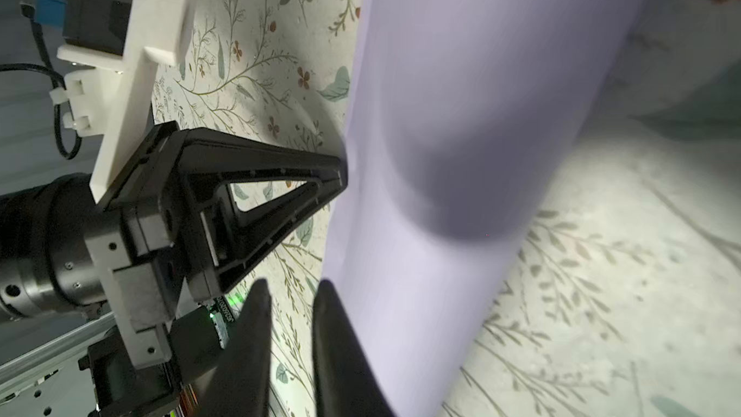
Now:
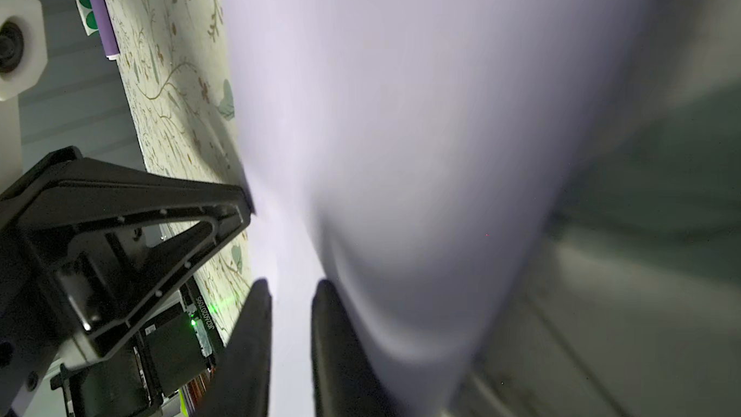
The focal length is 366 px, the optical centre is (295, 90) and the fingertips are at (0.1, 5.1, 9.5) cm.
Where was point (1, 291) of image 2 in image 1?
[175, 217]
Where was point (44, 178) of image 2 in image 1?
[174, 139]
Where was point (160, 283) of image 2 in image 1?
[272, 233]
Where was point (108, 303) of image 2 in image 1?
[229, 246]
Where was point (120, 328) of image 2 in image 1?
[237, 268]
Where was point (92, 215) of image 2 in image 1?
[231, 167]
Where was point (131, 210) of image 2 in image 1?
[260, 166]
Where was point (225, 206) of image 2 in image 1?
[330, 171]
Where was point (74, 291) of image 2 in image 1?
[209, 231]
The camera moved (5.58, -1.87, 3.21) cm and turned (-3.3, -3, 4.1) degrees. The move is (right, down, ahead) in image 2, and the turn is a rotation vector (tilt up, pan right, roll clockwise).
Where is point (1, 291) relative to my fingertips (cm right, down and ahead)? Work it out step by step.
Same point in image 1: (175, 217)
Lens distortion: small
Without the rotation = (175, 217) rotated by (3.3, 3, -4.1) degrees = (206, 199)
Shift in x = 206 - 1 = 205 px
Pixels from centre = 206 - 295 = -89 px
Depth = (focal length × move right - pixels from centre × move ahead) / shift = (366 × 5.58 - (-89) × 3.21) / 205 = (2042.28 - (-285.69)) / 205 = 2327.97 / 205 = 11.4 cm
Right of the camera ≈ -9.2 cm
Down from the camera ≈ 5.8 cm
From the fingertips = (right, down, depth) - fingertips = (-9.2, 5.8, 11.4) - (0.1, 5.1, 9.5) = (-9.3, 0.7, 1.9) cm
Between the fingers? no
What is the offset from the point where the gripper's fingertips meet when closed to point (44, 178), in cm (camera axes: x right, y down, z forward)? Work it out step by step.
Same point in image 1: (174, 139)
Lens distortion: small
Without the rotation = (174, 139) rotated by (3.3, 3, -4.1) degrees = (199, 125)
Shift in x = 199 - 44 = 155 px
Pixels from centre = 199 - 295 = -96 px
Depth = (focal length × move right - pixels from centre × move ahead) / shift = (366 × 5.58 - (-96) × 3.21) / 155 = (2042.28 - (-308.16)) / 155 = 2350.44 / 155 = 15.2 cm
Right of the camera ≈ -10.4 cm
Down from the camera ≈ 3.4 cm
From the fingertips = (right, down, depth) - fingertips = (-10.4, 3.4, 15.2) - (0.1, 5.1, 9.5) = (-10.5, -1.7, 5.7) cm
Between the fingers? no
